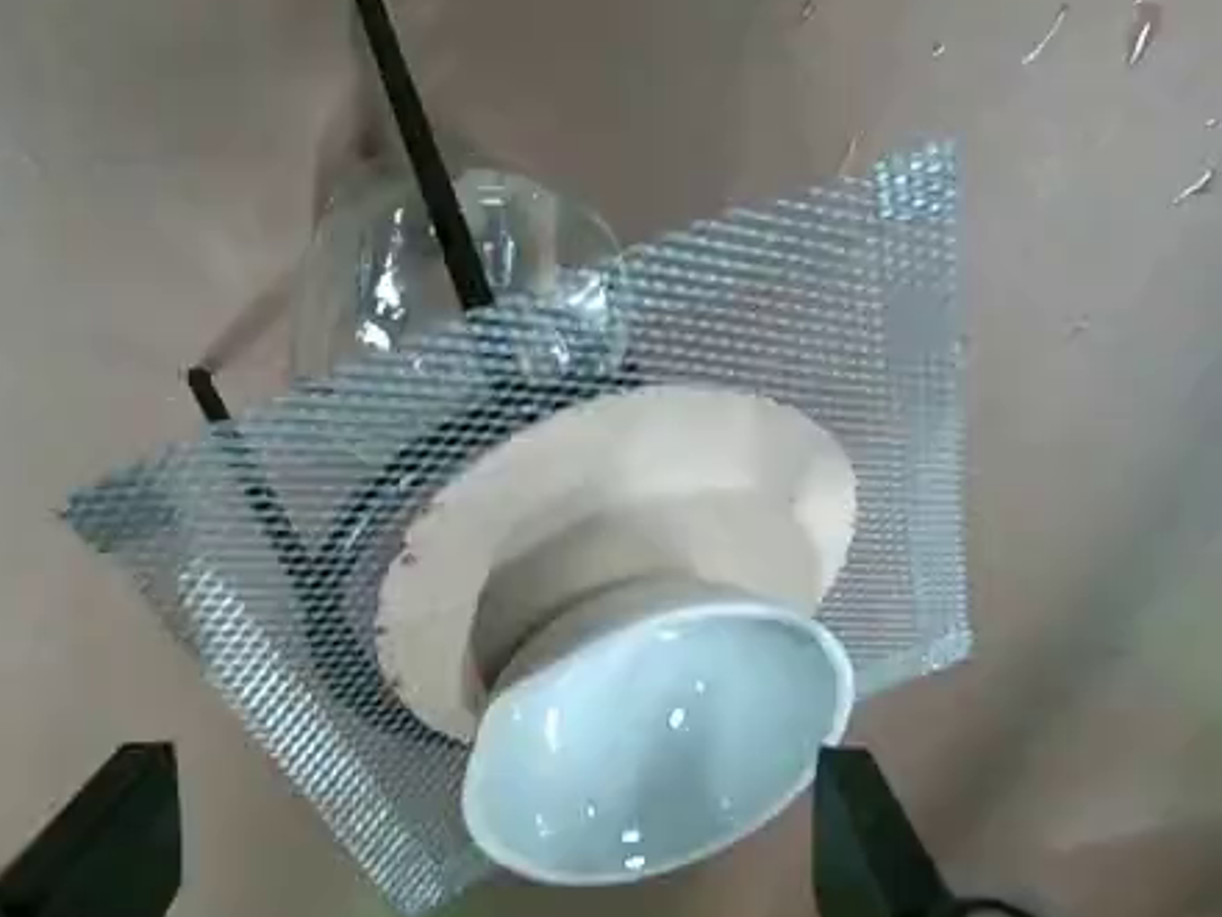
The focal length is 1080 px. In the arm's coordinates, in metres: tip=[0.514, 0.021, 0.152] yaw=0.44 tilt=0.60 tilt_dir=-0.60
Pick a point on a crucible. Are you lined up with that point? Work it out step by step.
Crucible: pixel (640, 746)
Spot straight below the gripper: (496, 742)
Offset right in the picture ≈ 0.024 m
Offset up in the picture ≈ -0.011 m
Picture right, in the arm's axes = (cos(yaw), sin(yaw)) = (cos(0.44), sin(0.44)) = (0.905, 0.426)
Picture up, in the arm's axes = (-sin(yaw), cos(yaw)) = (-0.426, 0.905)
Move = offset right × picture right + offset up × picture up = 0.024 × (0.905, 0.426) + (-0.011) × (-0.426, 0.905) = (0.026, 0.000) m
Goal = tip + move = (0.514, 0.021) + (0.026, 0.000) = (0.540, 0.021) m
Length of the move = √(0.026² + 0.000²) = 0.026 m
Lined up (within 0.02 m)? 0.026 ≥ 0.02, so no
